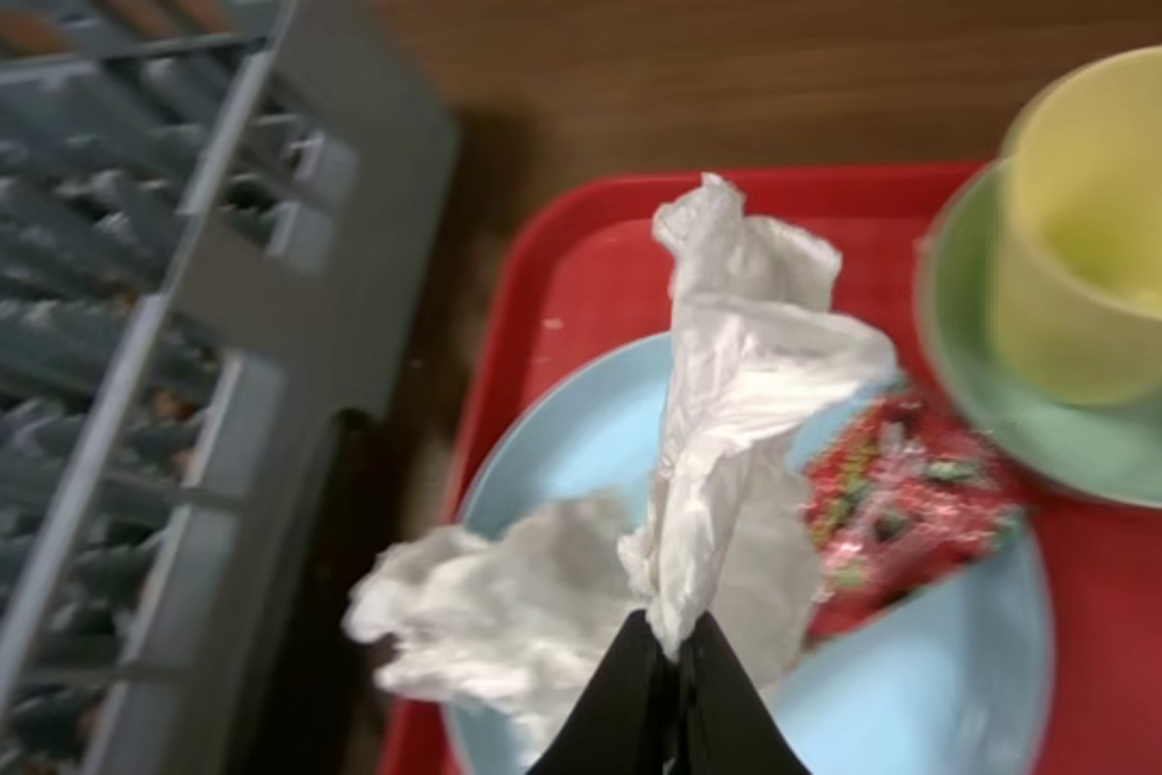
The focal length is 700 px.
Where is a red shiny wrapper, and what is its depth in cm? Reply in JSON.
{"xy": [902, 500], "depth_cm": 21.7}
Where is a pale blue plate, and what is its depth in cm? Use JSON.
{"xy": [934, 668], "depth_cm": 21.3}
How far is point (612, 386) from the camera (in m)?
0.254
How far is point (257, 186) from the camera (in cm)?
24.4
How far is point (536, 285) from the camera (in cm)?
29.5
